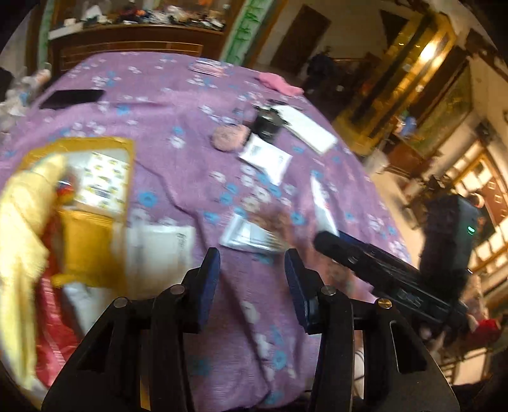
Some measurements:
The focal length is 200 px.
| the pink round plush at [228, 138] - width | 6cm |
| the purple flowered bedspread at [253, 355] distance to camera | 14cm |
| distance the pink round plush at [228, 138] to the purple flowered bedspread at [253, 355] | 28cm |
